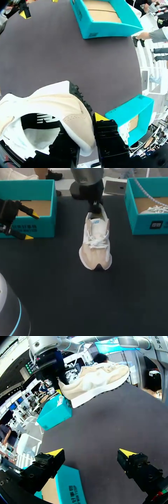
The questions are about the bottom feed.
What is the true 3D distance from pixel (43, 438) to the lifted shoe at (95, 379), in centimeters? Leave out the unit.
61.4
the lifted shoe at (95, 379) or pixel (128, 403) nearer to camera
lifted shoe at (95, 379)
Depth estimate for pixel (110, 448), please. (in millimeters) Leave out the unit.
293
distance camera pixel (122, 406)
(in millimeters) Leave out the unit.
433
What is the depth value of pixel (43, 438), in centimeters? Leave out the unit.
58.4
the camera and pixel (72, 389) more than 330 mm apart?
no
